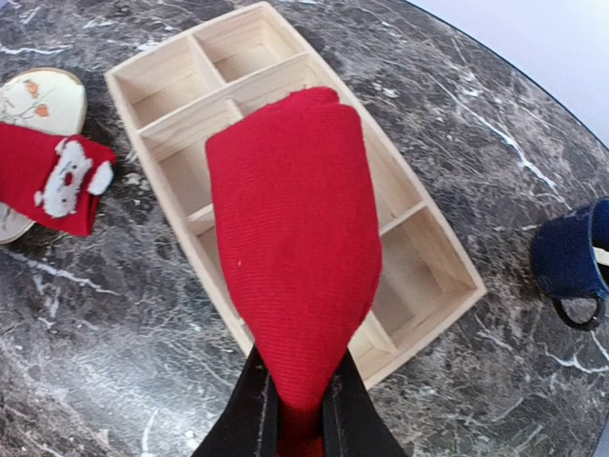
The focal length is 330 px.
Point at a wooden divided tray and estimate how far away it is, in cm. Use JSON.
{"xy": [235, 64], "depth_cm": 28.0}
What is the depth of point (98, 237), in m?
0.242
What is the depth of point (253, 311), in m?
0.063
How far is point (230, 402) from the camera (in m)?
0.050
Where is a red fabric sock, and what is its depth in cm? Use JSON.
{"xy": [299, 242], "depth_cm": 6.1}
